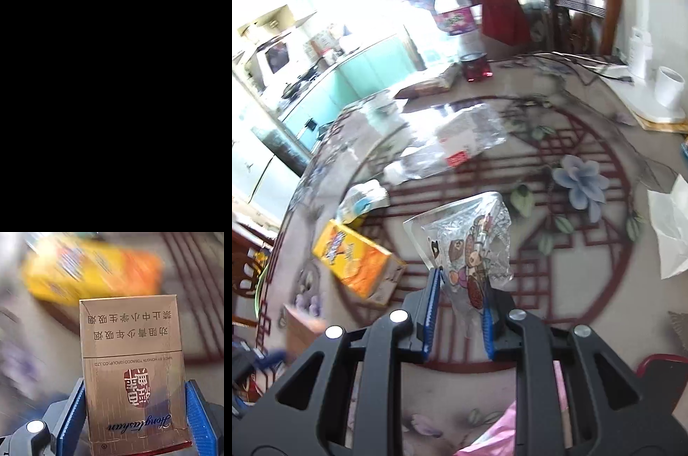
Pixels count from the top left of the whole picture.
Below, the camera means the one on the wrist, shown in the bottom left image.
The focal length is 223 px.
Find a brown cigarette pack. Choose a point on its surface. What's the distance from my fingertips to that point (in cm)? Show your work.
Where the fingertips would meet: at (137, 387), depth ≈ 13.1 cm
Brown cigarette pack: at (136, 379), depth ≈ 11.1 cm
Forward = object depth - fingertip depth = 11.1 - 13.1 = -2.0 cm
Right of the fingertips ≈ -0.1 cm
Down from the fingertips ≈ -0.9 cm
Total distance = √(forward² + right² + down²) = √((-2.0)² + (-0.1)² + (-0.9)²) = 2.2 cm
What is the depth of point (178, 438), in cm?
10.8
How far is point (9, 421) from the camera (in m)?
0.17
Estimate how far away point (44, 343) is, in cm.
20.8
